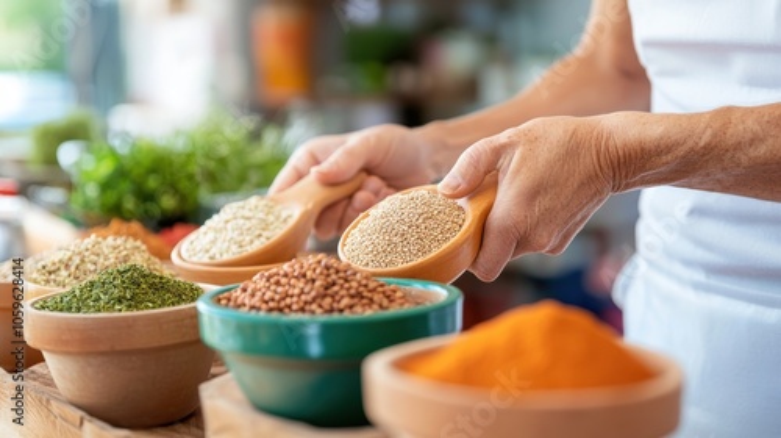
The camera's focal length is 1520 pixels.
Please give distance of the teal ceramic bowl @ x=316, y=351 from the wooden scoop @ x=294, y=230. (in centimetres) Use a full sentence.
The 3D distance between the teal ceramic bowl @ x=316, y=351 and the wooden scoop @ x=294, y=230 comes to 38 centimetres.
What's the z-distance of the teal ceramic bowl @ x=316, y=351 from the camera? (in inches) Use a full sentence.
The teal ceramic bowl @ x=316, y=351 lies at roughly 36 inches from the camera.
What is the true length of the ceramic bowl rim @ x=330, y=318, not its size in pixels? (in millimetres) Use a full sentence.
The length of the ceramic bowl rim @ x=330, y=318 is about 167 millimetres.
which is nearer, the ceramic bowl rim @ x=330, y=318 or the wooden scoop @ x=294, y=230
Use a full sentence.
The ceramic bowl rim @ x=330, y=318 and the wooden scoop @ x=294, y=230 differ in depth, and the closer of them is the ceramic bowl rim.
